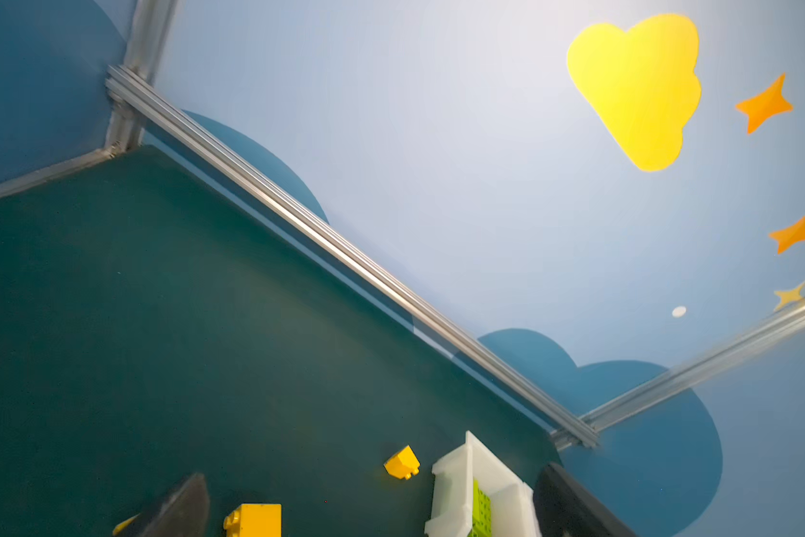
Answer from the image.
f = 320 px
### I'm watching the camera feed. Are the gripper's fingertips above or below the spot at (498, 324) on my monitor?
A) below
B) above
A

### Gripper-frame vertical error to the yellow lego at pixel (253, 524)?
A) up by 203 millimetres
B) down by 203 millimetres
B

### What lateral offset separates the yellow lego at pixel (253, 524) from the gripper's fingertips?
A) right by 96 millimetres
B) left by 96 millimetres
B

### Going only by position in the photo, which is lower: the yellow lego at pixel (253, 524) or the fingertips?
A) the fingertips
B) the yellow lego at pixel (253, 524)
B

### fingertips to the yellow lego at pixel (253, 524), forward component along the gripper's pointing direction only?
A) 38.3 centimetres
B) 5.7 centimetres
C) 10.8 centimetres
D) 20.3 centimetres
C

